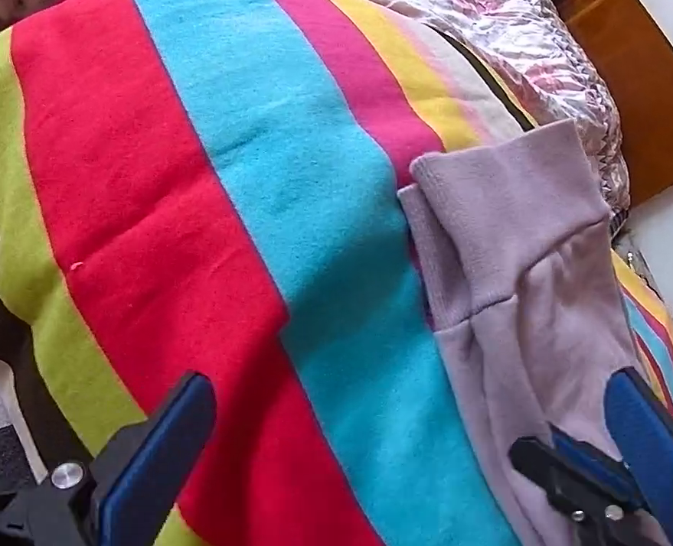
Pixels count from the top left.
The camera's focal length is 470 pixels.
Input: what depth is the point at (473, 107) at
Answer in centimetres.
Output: 28.2 cm.
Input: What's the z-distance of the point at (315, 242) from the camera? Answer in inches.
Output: 6.8 in.
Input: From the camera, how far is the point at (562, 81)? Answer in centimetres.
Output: 108.6 cm.
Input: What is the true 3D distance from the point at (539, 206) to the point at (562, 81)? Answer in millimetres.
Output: 1103 mm.
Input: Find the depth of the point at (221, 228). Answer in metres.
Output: 0.165 m.
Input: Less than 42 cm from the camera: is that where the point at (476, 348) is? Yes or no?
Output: Yes.
